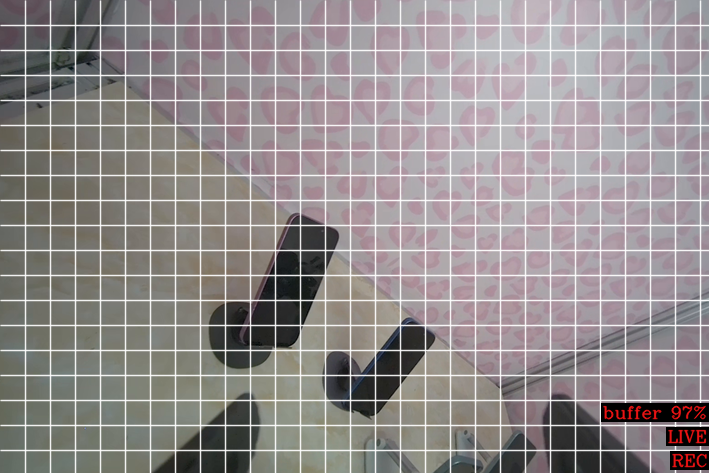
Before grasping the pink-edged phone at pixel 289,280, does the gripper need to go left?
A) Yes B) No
A

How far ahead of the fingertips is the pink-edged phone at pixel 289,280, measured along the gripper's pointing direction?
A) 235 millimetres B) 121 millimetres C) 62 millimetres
A

